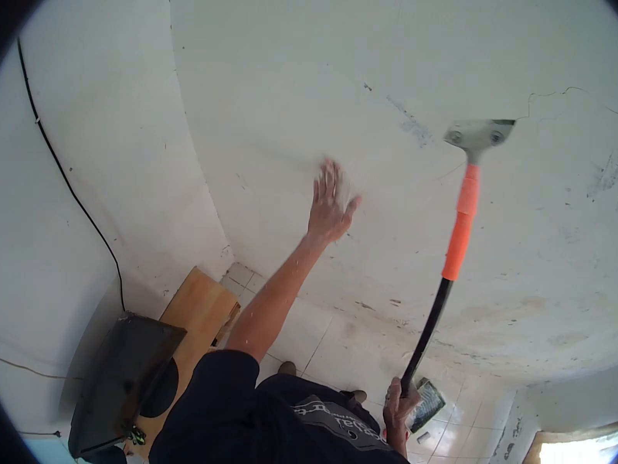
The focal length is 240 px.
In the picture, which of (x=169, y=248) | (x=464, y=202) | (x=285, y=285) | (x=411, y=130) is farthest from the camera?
(x=169, y=248)

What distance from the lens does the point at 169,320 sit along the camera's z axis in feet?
3.262

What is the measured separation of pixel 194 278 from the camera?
112.3cm

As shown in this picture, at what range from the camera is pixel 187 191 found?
83.1 cm

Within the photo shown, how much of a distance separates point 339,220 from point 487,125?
344 mm

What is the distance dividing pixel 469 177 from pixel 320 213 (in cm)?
31.9

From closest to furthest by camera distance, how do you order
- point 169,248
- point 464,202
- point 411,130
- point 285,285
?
1. point 464,202
2. point 411,130
3. point 285,285
4. point 169,248

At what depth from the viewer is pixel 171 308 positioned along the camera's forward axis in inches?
40.46

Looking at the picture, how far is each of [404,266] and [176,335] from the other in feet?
3.279

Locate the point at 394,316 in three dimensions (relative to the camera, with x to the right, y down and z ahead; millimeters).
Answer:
(406, 409, 1043)

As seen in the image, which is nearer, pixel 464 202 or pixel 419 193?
pixel 464 202

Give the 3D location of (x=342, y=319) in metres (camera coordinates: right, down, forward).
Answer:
(0.208, 0.560, 1.439)

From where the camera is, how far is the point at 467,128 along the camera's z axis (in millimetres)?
254

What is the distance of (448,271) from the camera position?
12.08 inches

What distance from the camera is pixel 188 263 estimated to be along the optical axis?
1.093 meters

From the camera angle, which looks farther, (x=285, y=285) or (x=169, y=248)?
(x=169, y=248)

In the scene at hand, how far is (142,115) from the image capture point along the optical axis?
1.545 ft

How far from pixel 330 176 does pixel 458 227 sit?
12.09 inches

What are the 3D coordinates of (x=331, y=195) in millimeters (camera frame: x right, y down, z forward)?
(49, -80, 522)

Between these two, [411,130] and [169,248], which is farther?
[169,248]

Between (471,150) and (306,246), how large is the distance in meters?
0.342

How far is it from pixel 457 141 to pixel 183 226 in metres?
0.982

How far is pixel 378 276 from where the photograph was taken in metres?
0.813
